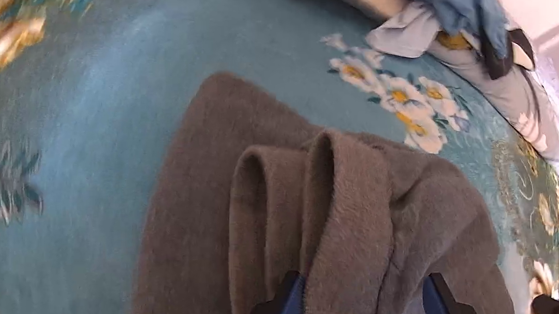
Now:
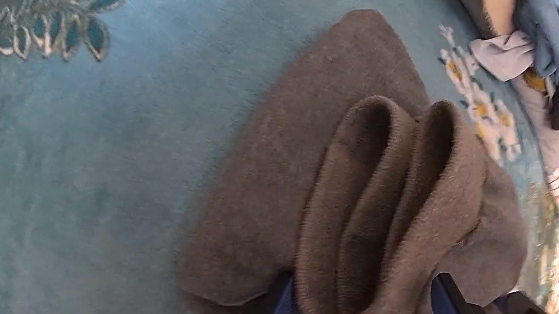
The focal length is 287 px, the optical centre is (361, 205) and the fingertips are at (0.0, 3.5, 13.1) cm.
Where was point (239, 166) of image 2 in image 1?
[143, 256]
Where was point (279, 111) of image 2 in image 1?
[161, 199]
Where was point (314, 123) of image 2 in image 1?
[195, 196]
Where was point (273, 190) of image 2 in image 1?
[173, 265]
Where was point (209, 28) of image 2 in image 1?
[102, 154]
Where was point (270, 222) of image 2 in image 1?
[175, 293]
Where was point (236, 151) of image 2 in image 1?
[142, 243]
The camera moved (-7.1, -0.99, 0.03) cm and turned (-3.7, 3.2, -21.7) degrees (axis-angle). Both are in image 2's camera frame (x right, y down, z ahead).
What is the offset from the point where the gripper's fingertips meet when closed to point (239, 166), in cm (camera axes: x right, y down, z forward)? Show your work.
Match in image 1: (143, 256)
Lens distortion: too large to triangulate
Depth ~ 11.3 cm
Right of the camera ~ -5.2 cm
Down from the camera ~ -1.6 cm
Offset = (right, down, depth) - fingertips = (-5.2, -1.6, 11.3) - (0.0, 3.5, 13.1) = (-5.2, -5.1, -1.8) cm
Between the fingers? no
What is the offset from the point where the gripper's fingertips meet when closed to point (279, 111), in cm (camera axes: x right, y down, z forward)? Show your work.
Match in image 1: (161, 199)
Lens distortion: too large to triangulate
Depth ~ 12.3 cm
Right of the camera ~ -3.7 cm
Down from the camera ~ -4.3 cm
Offset = (right, down, depth) - fingertips = (-3.7, -4.3, 12.3) - (0.0, 3.5, 13.1) = (-3.7, -7.8, -0.8) cm
Between the fingers? no
